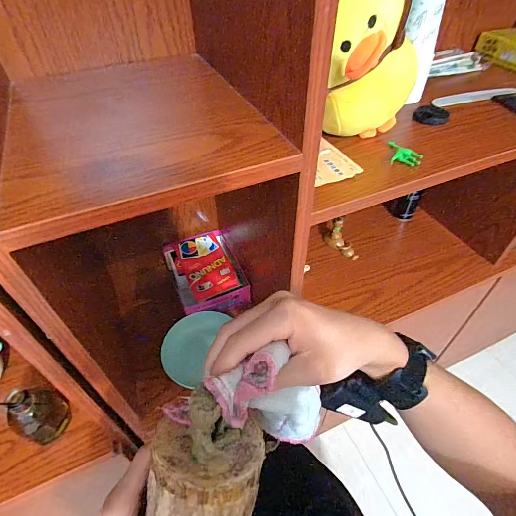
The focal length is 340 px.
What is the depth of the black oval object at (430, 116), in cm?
51.6
